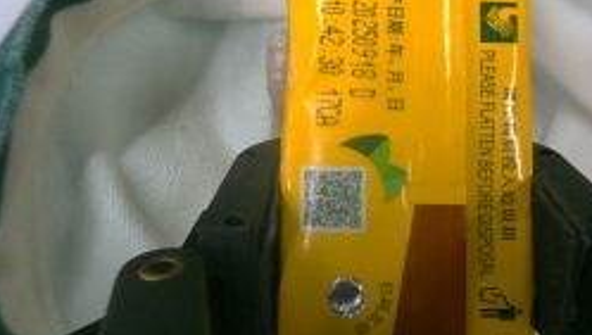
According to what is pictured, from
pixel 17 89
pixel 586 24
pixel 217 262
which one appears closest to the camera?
pixel 217 262

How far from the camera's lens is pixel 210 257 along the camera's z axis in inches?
2.92

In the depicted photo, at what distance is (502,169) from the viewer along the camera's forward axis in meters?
0.084

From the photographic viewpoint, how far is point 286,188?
8.4 cm

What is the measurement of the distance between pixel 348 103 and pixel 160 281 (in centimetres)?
3.9

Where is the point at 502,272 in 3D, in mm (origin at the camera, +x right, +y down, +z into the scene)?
(34, 17, 83)

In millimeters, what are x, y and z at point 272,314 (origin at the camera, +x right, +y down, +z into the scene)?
(-3, 23, 82)

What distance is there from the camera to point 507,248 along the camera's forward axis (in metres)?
0.083

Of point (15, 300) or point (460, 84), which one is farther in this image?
point (15, 300)

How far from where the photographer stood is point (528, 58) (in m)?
0.084

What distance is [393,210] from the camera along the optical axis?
3.27 inches

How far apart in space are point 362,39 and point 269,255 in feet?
0.124

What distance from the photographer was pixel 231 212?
0.257 feet

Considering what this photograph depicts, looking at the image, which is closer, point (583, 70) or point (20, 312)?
point (20, 312)

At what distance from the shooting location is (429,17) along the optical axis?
84 millimetres

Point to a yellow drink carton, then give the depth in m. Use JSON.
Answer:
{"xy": [400, 172], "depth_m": 0.083}

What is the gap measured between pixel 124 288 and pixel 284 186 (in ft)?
0.093

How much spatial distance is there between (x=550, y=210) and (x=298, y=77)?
0.148 feet
